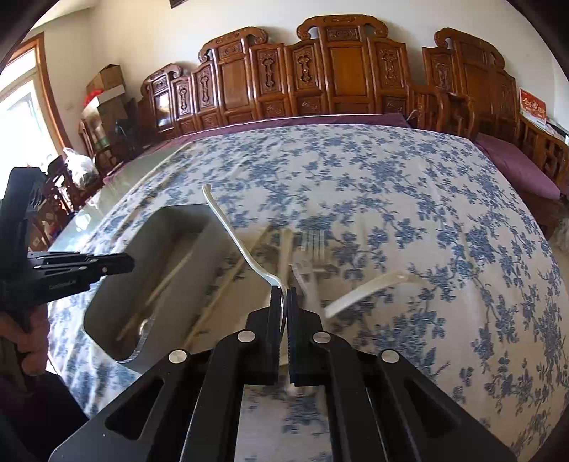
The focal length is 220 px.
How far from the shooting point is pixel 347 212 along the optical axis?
28.7cm

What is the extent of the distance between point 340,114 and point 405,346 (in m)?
1.193

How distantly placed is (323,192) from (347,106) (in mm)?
1015

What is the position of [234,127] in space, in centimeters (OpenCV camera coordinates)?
(-29.7, -68.7, 119.4)

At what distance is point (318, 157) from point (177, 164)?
42.1 cm

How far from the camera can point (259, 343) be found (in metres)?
0.079

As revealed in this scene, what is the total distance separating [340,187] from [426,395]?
1.044ft

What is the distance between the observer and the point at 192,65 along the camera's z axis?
1.122m

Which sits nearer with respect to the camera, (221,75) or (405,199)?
(405,199)

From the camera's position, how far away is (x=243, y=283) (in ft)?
0.771

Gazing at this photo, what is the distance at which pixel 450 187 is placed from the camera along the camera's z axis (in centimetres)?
29.0

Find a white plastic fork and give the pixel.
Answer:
[237,238]

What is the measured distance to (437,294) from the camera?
0.178m

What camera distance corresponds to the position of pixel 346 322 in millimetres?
183

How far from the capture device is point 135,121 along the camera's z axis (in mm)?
1474

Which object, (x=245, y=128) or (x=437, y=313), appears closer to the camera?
(x=437, y=313)

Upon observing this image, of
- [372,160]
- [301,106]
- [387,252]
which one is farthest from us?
[301,106]

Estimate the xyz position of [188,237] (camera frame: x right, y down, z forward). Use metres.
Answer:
(-0.141, -0.003, 0.305)
